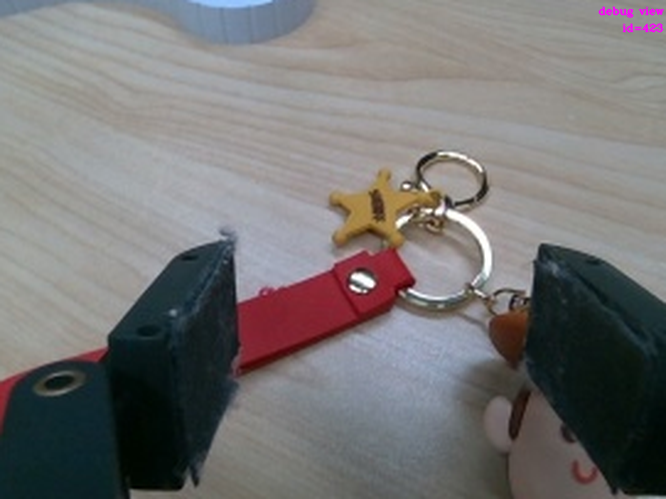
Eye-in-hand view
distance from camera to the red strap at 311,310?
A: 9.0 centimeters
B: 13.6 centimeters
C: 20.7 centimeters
B
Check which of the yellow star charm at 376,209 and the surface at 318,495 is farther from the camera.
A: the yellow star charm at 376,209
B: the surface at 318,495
A
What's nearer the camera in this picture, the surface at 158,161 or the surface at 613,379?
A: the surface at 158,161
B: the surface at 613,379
B
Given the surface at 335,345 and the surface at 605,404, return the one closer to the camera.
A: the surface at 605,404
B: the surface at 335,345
A
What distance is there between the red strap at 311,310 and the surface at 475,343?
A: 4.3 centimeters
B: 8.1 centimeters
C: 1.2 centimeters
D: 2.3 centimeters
A
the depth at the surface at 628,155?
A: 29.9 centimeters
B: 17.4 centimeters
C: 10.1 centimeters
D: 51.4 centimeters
B
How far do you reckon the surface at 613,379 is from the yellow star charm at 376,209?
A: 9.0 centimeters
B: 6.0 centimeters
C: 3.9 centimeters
A
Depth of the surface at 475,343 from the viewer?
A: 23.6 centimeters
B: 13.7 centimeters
B
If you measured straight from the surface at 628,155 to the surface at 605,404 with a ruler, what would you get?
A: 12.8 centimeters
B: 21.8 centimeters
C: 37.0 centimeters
A
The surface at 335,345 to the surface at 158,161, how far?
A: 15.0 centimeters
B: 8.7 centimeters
B
